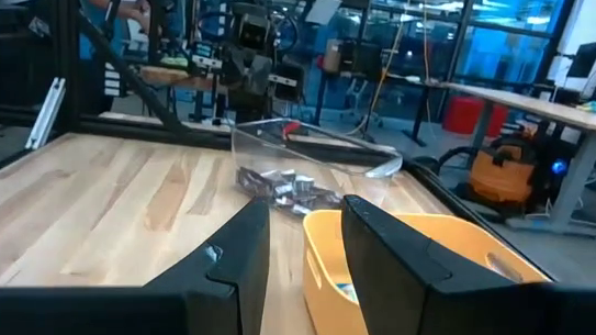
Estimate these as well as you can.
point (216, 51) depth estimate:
0.571 m.
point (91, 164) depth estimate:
0.575 m.
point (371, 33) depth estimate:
4.273 m.
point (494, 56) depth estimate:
4.738 m.
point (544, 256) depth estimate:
2.351 m.
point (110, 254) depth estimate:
0.374 m.
